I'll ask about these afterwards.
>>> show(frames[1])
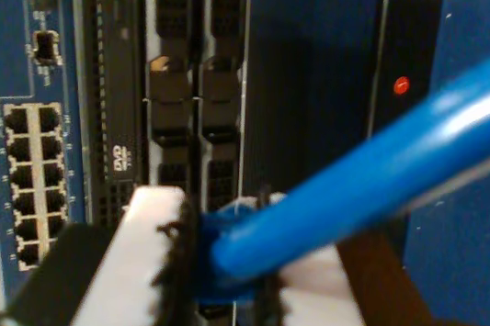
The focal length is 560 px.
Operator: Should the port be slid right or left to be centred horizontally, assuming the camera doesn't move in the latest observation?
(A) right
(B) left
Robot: (A)
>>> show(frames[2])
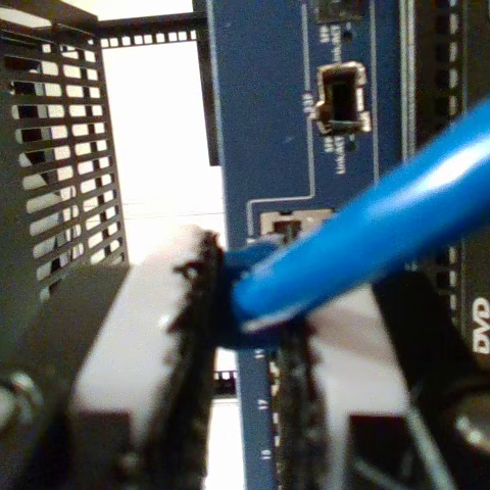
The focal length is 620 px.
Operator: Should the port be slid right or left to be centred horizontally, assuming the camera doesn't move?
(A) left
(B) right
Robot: (A)
